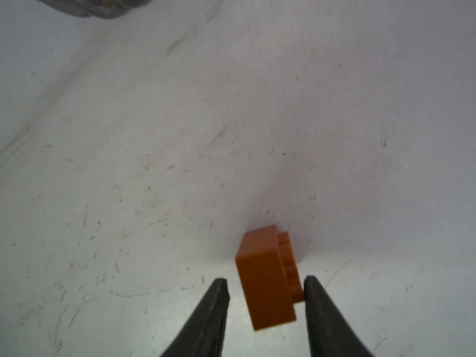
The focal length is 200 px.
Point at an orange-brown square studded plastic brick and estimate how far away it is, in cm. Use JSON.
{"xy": [264, 259], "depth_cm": 8.5}
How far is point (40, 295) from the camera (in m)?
0.12
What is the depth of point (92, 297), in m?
0.12
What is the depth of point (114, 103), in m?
0.12
